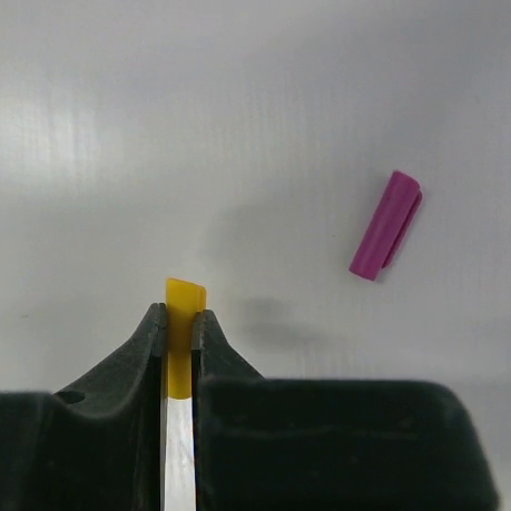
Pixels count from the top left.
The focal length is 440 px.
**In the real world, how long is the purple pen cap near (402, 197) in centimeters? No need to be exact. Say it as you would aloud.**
Four centimetres

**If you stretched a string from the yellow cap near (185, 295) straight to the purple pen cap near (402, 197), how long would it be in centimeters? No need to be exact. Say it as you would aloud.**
Nine centimetres

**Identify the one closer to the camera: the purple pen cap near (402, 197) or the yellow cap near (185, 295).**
The yellow cap

